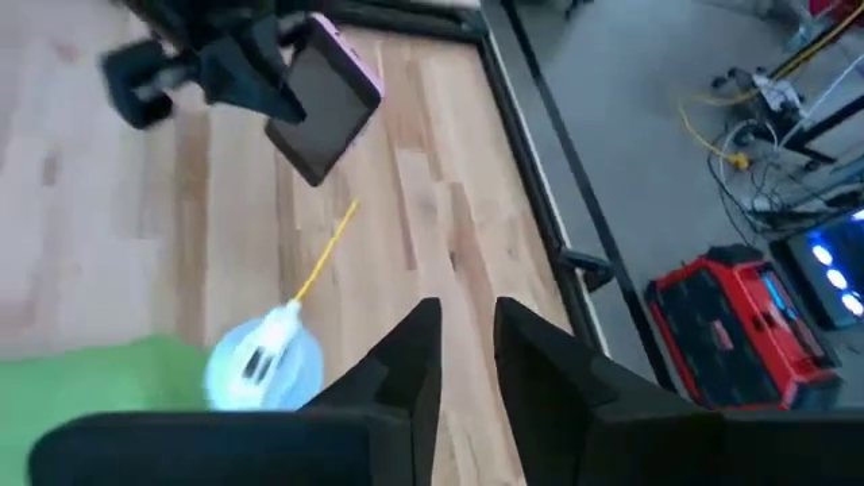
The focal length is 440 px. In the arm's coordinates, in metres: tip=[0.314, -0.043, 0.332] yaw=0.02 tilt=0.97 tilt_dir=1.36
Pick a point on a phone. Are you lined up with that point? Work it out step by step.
Phone: pixel (343, 107)
Going straight down, the gripper lands at: (316, 468)
Gap right in the image ~ -0.033 m (measured in the arm's xy plane; from this camera angle, the point appears right of the landing spot)
Gap up in the image ~ 0.237 m
Image right, in the arm's axes = (cos(yaw), sin(yaw)) = (cos(0.02), sin(0.02)) = (1.000, 0.020)
Image up, in the arm's axes = (-sin(yaw), cos(yaw)) = (-0.020, 1.000)
Move = gap right * image right + gap up * image up = -0.033 * (1.000, 0.020) + 0.237 * (-0.020, 1.000) = (-0.038, 0.236) m
Goal = tip + move = (0.314, -0.043) + (-0.038, 0.236) = (0.276, 0.193) m
Length of the move = sqrt((-0.038)**2 + 0.236**2) = 0.239 m
Lined up (within 0.02 m)? 0.239 >= 0.02, so no
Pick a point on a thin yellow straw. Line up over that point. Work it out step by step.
Thin yellow straw: pixel (346, 218)
Going straight down, the gripper lands at: (316, 468)
Gap right in the image ~ -0.003 m
Gap up in the image ~ 0.264 m
Image right, in the arm's axes = (cos(yaw), sin(yaw)) = (cos(0.02), sin(0.02)) = (1.000, 0.020)
Image up, in the arm's axes = (-sin(yaw), cos(yaw)) = (-0.020, 1.000)
Move = gap right * image right + gap up * image up = -0.003 * (1.000, 0.020) + 0.264 * (-0.020, 1.000) = (-0.008, 0.264) m
Goal = tip + move = (0.314, -0.043) + (-0.008, 0.264) = (0.306, 0.221) m
Length of the move = sqrt((-0.008)**2 + 0.264**2) = 0.264 m
Lined up before the move (within 0.02 m)? 0.264 >= 0.02, so no
